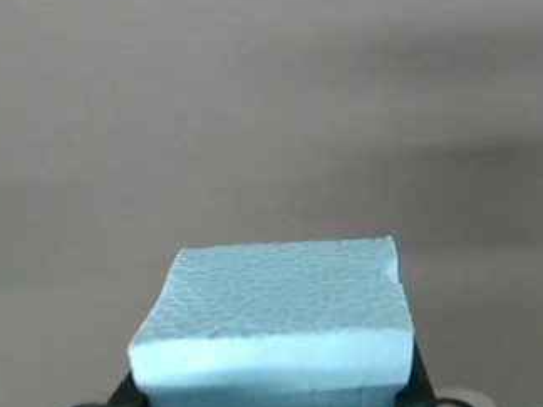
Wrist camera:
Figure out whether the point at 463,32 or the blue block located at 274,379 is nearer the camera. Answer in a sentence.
Weighing the blue block located at 274,379 against the point at 463,32 for camera distance, the nearer is the blue block located at 274,379.
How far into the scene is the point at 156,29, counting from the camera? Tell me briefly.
The depth of the point at 156,29 is 378 mm.
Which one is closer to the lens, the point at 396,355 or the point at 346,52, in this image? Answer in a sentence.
Of the point at 346,52 and the point at 396,355, the one nearer the lens is the point at 396,355.
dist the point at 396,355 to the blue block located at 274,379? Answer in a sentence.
The distance from the point at 396,355 to the blue block located at 274,379 is 25 mm.
